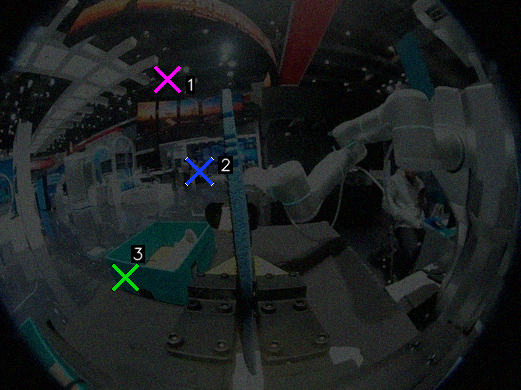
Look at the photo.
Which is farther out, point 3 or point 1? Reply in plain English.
Of point 3 and point 1, the one farther from the camera is point 1.
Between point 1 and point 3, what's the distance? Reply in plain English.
distance from point 1 to point 3 is roughly 6.47 m
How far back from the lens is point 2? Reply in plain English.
From the lens, point 2 is about 6.06 m away.
